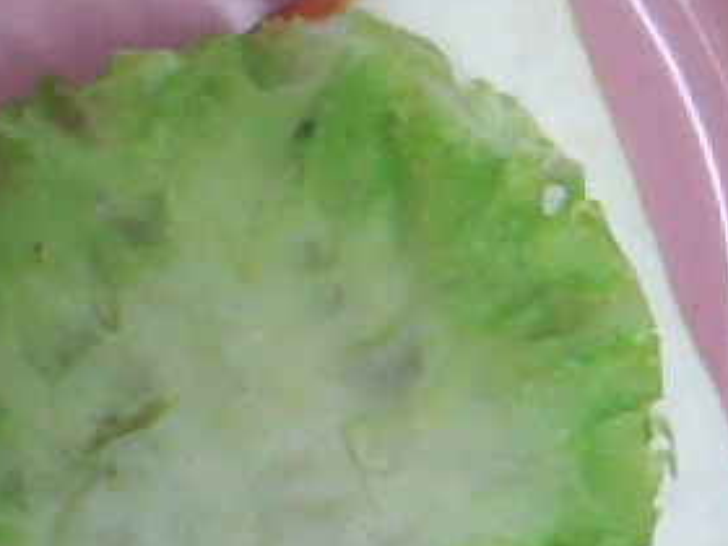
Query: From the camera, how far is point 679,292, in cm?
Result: Close to 21.4 cm.
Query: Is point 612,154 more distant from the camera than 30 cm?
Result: Nope
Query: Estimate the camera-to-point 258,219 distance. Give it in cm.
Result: 15.8 cm from the camera.
